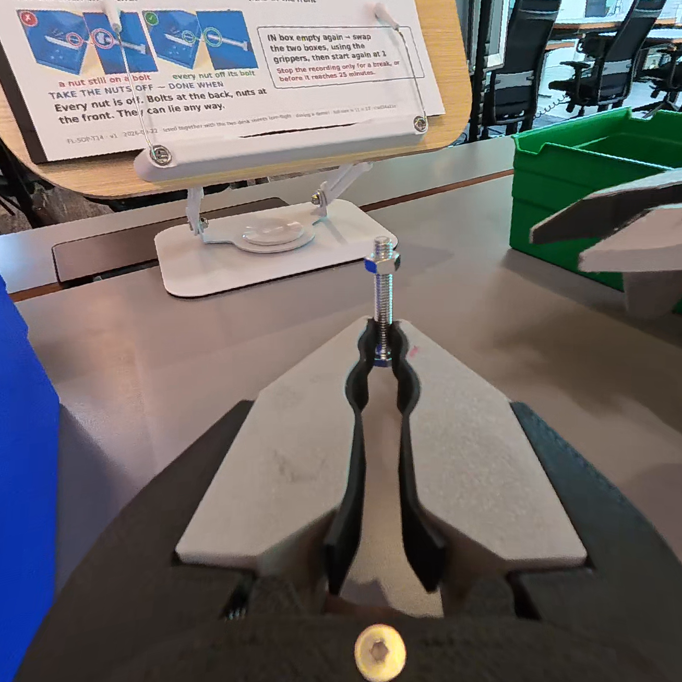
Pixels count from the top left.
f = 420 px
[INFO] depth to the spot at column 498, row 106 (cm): 282.8
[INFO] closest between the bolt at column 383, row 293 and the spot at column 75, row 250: bolt at column 383, row 293
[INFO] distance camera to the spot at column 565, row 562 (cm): 5.9
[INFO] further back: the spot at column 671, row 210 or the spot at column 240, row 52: spot at column 240, row 52
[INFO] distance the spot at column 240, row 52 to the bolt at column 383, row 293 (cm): 25.8
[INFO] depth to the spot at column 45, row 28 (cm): 26.7
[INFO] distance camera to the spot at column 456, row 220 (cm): 48.2
